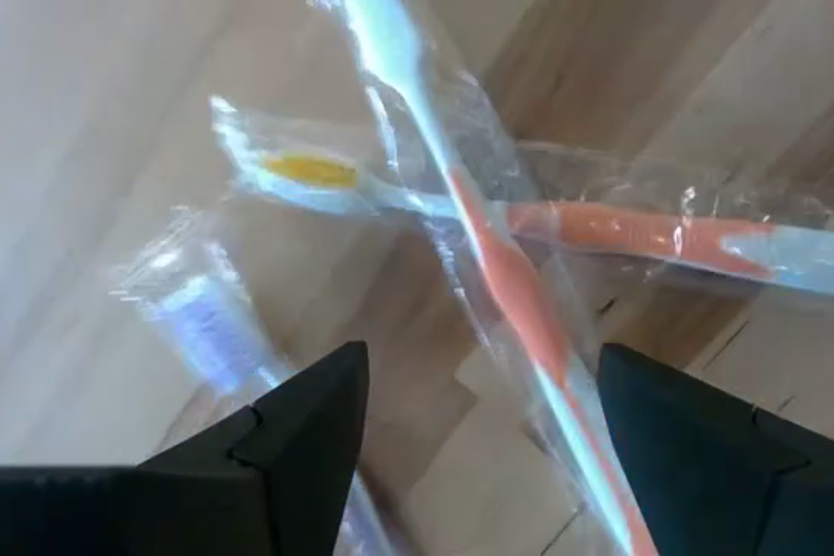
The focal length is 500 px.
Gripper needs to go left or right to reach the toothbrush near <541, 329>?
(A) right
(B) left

(A)

